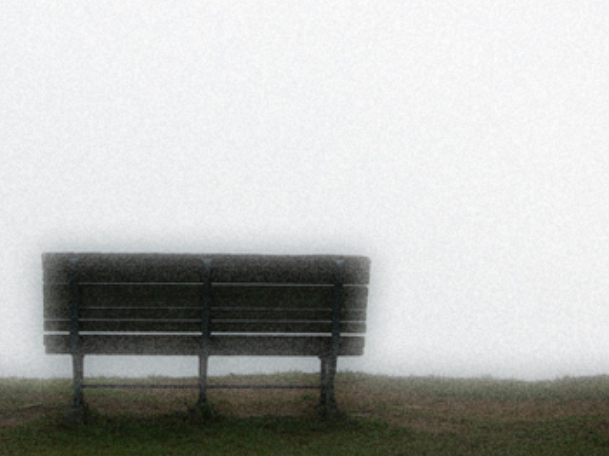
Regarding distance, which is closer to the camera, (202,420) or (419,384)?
(202,420)

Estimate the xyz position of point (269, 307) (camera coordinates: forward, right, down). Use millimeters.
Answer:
(10100, -314, 690)

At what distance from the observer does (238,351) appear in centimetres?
1019

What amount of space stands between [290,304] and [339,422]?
111cm

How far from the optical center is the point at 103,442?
9243 millimetres

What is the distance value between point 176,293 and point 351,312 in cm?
153

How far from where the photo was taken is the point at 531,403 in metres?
11.6

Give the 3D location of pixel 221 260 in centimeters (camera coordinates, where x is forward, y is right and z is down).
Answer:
(990, -72, 28)

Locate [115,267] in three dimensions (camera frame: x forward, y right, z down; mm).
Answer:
(9837, -1622, 348)

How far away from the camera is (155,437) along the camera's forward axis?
9.50 m

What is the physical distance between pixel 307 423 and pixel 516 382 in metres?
3.63

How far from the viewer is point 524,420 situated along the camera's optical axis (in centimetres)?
1042

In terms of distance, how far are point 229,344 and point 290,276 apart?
80 cm

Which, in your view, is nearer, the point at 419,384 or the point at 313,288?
the point at 313,288

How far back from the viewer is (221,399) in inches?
443

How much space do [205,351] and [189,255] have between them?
0.86m

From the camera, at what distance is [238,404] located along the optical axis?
11.1 metres

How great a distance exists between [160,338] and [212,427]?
88 centimetres

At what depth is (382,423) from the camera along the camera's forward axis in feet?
33.4

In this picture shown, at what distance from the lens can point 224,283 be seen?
9968 mm
